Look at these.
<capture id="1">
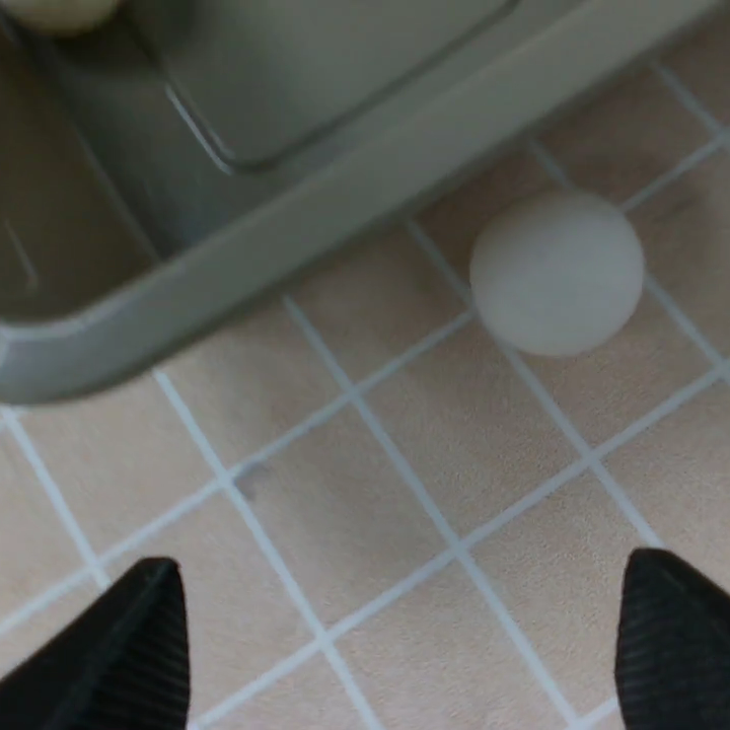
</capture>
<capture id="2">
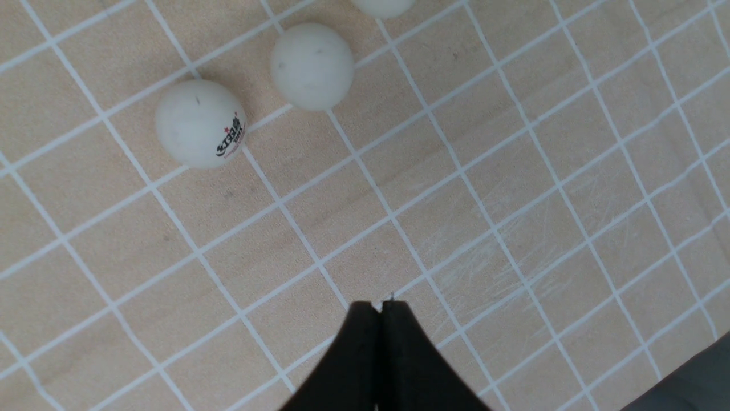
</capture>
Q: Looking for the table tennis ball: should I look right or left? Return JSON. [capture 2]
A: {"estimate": "left"}
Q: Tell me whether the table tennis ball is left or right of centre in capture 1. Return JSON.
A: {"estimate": "right"}
